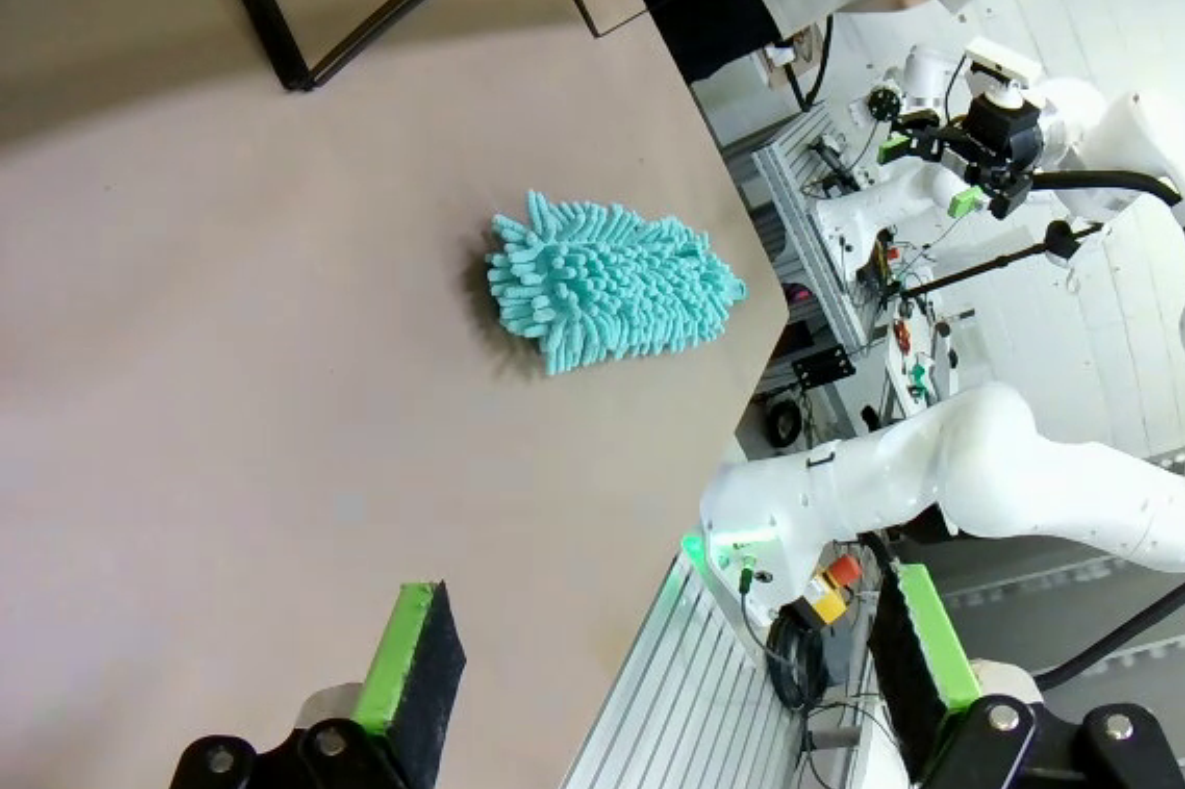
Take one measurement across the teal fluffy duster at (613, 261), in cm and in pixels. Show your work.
Real size: about 11.0 cm
Edges: (603, 206), (630, 354)
Size in pixels = sqrt((630 - 603)^2 + (354 - 206)^2) = 150 px
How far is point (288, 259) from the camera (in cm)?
33.3
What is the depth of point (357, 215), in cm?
37.9
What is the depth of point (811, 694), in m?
0.994
